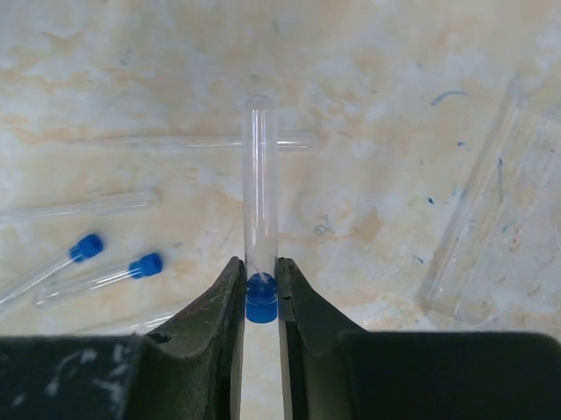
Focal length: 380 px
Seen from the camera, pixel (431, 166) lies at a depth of 214 millimeters.
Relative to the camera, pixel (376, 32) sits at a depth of 212 millimeters.
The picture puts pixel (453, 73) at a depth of 210 millimeters.
